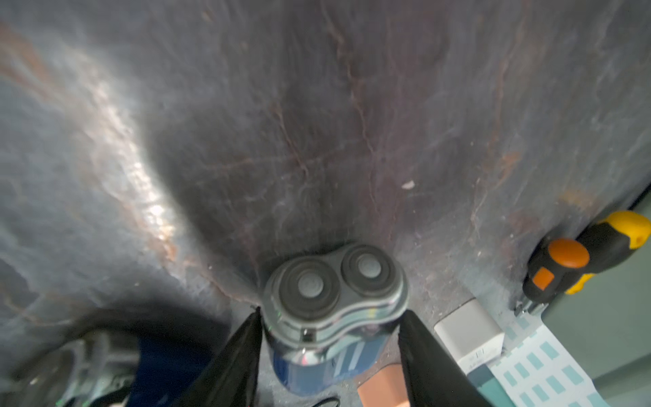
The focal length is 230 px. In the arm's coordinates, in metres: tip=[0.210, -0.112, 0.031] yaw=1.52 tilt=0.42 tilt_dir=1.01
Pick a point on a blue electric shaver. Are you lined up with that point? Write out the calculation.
Blue electric shaver: at (335, 282)
Where the gripper would land: (328, 326)
Error right in the picture ≈ 0.003 m
Error up in the picture ≈ 0.028 m
Picture right, in the arm's axes = (cos(yaw), sin(yaw)) = (cos(1.52), sin(1.52)) = (0.051, 0.999)
Picture up, in the arm's axes = (-sin(yaw), cos(yaw)) = (-0.999, 0.051)
Move = error right * picture right + error up * picture up = 0.003 * (0.051, 0.999) + 0.028 * (-0.999, 0.051) = (-0.028, 0.004) m
Goal = tip + move = (0.210, -0.112) + (-0.028, 0.004) = (0.182, -0.108) m
Distance to move = sqrt((-0.028)^2 + 0.004^2) = 0.028 m
Lined up (within 0.02 m)? 0.028 >= 0.02, so no
